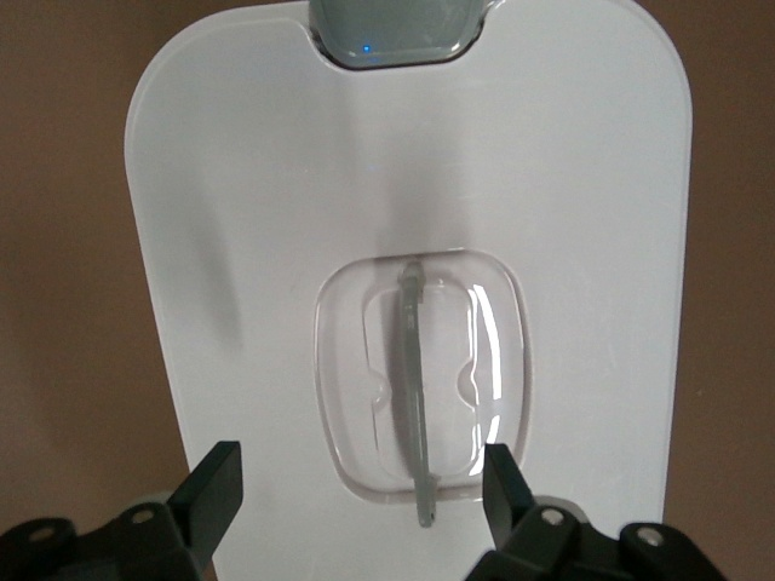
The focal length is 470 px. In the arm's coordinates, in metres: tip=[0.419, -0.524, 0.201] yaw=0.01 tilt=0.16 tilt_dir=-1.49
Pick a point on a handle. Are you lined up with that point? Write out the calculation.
Handle: pixel (415, 400)
Going straight down, the gripper lands at: (367, 402)
Error right in the picture ≈ 0.022 m
Error up in the picture ≈ 0.002 m
Picture right, in the arm's axes = (cos(yaw), sin(yaw)) = (cos(0.01), sin(0.01)) = (1.000, 0.010)
Picture up, in the arm's axes = (-sin(yaw), cos(yaw)) = (-0.010, 1.000)
Move = error right × picture right + error up × picture up = 0.022 × (1.000, 0.010) + 0.002 × (-0.010, 1.000) = (0.022, 0.002) m
Goal = tip + move = (0.419, -0.524) + (0.022, 0.002) = (0.441, -0.522) m
Length of the move = √(0.022² + 0.002²) = 0.022 m
Lined up (within 0.02 m)? 0.022 ≥ 0.02, so no
